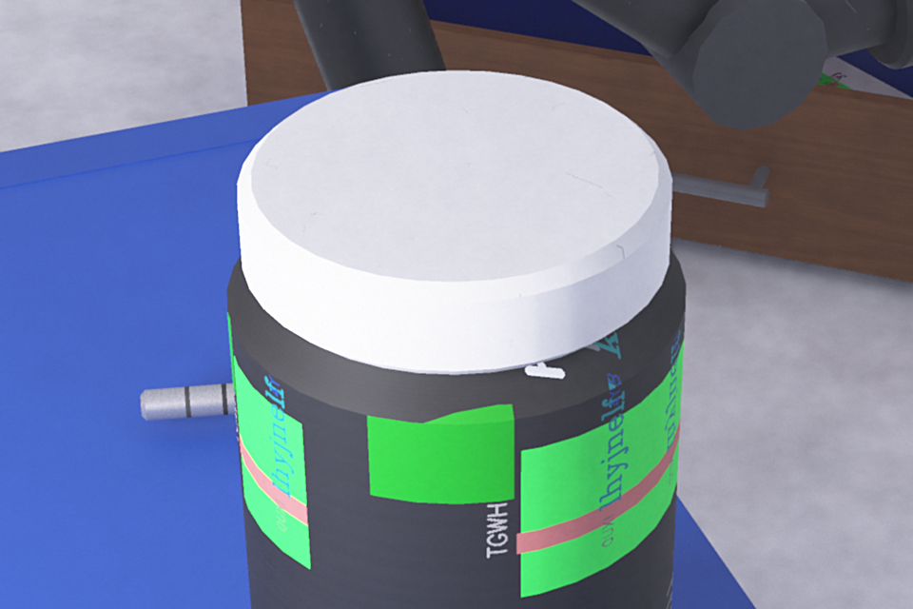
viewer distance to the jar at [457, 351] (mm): 326
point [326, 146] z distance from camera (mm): 352
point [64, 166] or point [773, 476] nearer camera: point [64, 166]
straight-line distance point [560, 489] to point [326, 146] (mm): 60
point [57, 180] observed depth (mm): 585
